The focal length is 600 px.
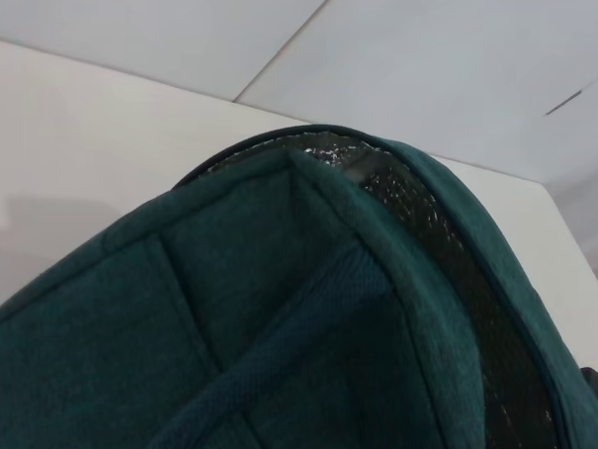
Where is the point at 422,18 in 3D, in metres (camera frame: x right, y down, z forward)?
(0.093, -0.156, 0.464)

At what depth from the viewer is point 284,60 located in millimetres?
456

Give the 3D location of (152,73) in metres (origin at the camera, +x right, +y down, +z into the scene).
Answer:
(-0.103, -0.106, 0.425)

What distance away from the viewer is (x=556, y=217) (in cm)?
87.9

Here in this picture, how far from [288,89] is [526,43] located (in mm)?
221

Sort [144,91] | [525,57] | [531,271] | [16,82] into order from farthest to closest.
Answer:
[531,271] → [525,57] → [144,91] → [16,82]

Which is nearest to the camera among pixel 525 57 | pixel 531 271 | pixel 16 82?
pixel 16 82

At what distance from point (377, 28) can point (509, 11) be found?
0.386 ft

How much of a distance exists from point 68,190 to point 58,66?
3.63 inches

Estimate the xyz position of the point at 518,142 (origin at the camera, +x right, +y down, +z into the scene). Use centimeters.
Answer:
(26.4, -9.8, 73.7)

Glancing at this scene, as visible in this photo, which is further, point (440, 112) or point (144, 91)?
point (440, 112)

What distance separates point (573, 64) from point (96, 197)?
1.598ft

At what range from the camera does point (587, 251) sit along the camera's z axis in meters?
1.460

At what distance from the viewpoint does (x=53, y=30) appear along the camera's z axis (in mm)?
364

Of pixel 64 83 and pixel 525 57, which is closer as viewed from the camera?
pixel 64 83

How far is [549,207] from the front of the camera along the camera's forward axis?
87.7cm

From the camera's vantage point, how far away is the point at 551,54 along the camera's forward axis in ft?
1.884

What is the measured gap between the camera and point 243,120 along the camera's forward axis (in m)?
0.484

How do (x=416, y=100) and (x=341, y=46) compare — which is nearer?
(x=341, y=46)

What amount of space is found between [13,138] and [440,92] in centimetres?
38.3

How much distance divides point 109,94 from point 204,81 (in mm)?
78

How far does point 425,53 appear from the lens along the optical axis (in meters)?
0.506

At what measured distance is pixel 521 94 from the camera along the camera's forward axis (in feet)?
2.053
